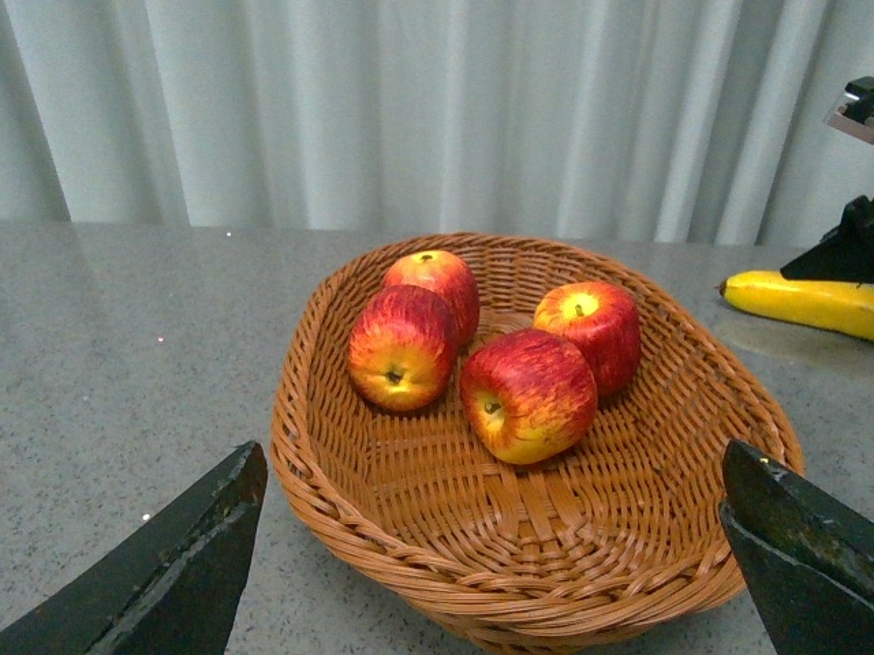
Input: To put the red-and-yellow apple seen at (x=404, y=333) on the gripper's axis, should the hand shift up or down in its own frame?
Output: To aim directly at the red-and-yellow apple seen at (x=404, y=333), the end effector must shift, in its own frame, down.
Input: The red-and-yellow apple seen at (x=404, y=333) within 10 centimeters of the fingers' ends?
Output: nope
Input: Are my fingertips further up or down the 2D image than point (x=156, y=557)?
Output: The fingertips are further up in the 2D image.
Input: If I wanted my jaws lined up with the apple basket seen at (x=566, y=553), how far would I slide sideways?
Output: About 4.9 centimeters right, I think.
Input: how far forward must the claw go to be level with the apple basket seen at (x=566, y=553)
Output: The apple basket seen at (x=566, y=553) is 8.5 centimeters ahead.
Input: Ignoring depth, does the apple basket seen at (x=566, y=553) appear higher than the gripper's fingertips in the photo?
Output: Nope.
